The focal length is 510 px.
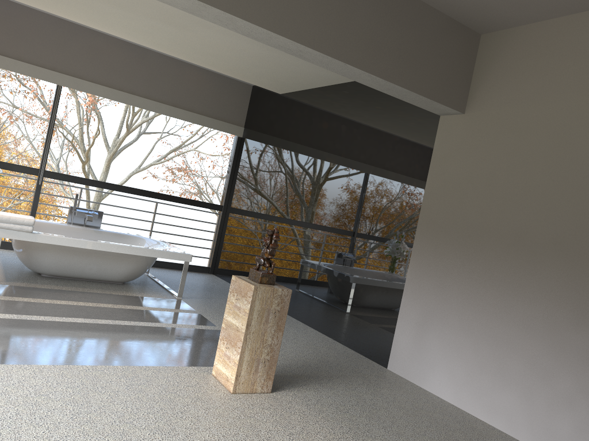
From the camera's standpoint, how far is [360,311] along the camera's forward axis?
16.3ft

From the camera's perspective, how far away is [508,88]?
13.1ft

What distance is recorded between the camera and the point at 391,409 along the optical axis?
3527 mm

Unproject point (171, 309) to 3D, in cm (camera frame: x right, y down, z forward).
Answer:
(-123, 94, 511)

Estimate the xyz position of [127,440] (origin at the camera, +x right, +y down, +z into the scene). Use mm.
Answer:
(-779, 1049, 2378)

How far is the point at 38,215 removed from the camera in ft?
112

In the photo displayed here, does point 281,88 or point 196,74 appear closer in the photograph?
point 281,88

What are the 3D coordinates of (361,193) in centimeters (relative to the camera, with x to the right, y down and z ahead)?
(69, -22, 527)

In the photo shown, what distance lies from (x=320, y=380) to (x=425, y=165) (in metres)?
2.10

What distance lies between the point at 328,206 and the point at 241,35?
2.02m

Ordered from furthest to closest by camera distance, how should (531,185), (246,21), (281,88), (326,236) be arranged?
(281,88) → (326,236) → (531,185) → (246,21)

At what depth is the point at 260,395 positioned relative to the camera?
3.29 meters

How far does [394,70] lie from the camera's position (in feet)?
12.7

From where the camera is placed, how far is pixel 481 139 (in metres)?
4.13

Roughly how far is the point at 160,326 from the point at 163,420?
5.95 feet

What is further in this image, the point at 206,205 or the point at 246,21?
the point at 206,205

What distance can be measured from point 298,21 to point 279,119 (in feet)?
11.9

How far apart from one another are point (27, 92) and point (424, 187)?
17.5 metres

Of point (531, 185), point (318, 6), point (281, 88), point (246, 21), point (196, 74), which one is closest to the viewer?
point (246, 21)

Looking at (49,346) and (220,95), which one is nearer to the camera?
(49,346)

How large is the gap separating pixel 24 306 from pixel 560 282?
406 cm

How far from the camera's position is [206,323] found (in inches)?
190

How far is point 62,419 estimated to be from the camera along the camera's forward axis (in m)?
2.44
